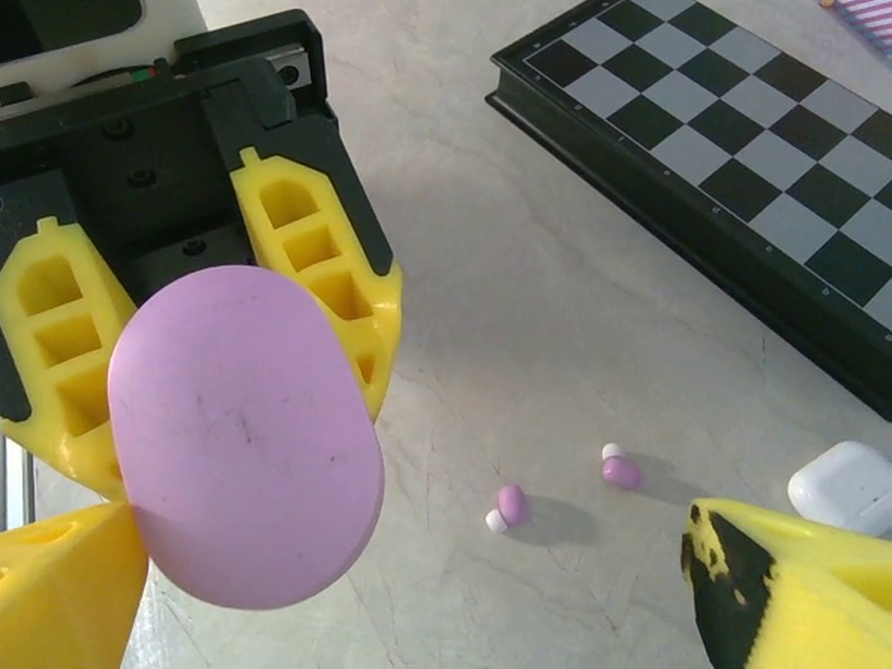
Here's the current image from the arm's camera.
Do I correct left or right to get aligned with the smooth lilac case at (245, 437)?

Left.

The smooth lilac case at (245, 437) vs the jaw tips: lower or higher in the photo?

Higher.

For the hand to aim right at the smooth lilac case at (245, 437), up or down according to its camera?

Up.

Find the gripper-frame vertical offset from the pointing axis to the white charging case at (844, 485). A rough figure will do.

15 centimetres down.

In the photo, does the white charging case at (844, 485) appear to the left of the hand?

No.

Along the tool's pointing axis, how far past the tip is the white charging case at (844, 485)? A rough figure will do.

Approximately 17 centimetres.

